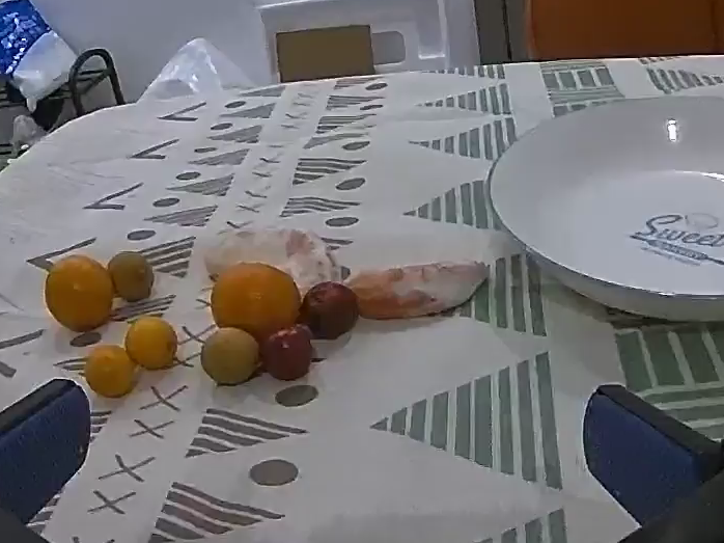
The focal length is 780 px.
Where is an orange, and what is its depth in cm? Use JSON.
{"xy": [255, 297], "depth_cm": 34.7}
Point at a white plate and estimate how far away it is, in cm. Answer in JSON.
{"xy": [670, 208], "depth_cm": 39.2}
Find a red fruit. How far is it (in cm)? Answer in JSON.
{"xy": [289, 353], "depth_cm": 33.1}
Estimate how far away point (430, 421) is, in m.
0.296
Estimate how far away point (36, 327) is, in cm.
40.9
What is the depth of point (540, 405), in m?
0.291
